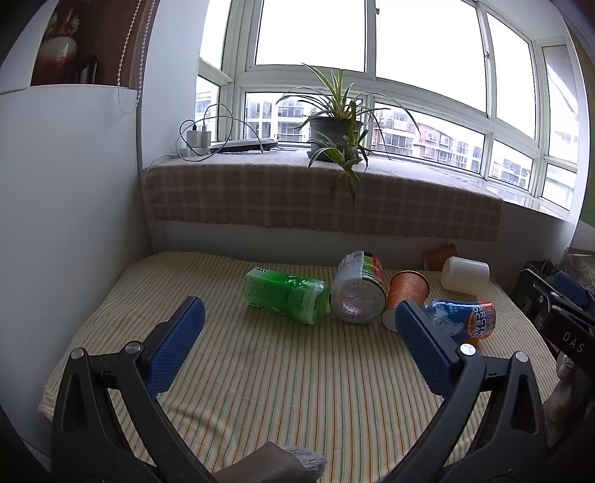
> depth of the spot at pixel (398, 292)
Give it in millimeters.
The camera is 309 mm from the spot at pixel (398, 292).
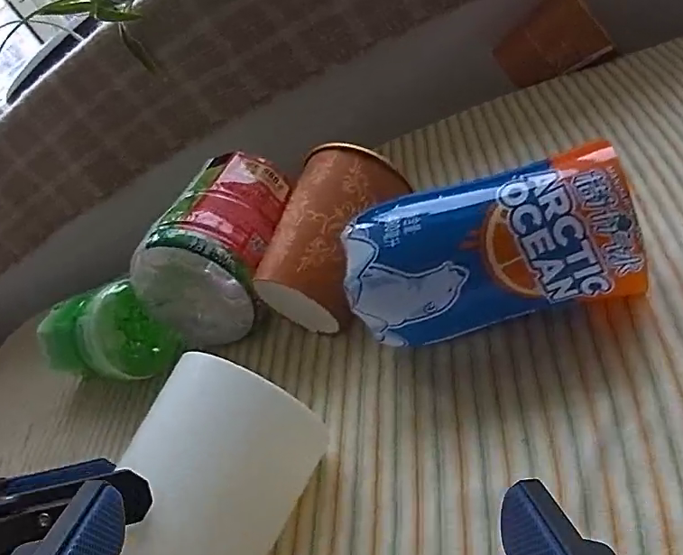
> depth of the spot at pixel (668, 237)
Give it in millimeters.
The camera is 226 mm from the spot at pixel (668, 237).
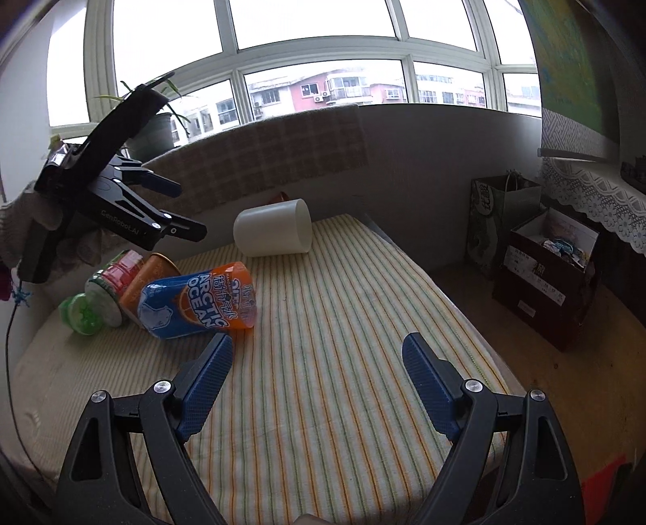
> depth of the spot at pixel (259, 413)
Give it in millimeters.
The camera is 157 mm from the spot at pixel (259, 413).
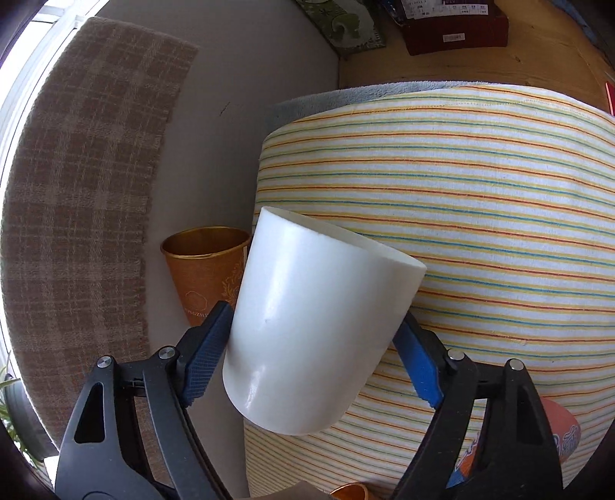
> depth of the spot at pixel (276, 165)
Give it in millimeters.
The camera is 156 mm from the spot at pixel (276, 165).
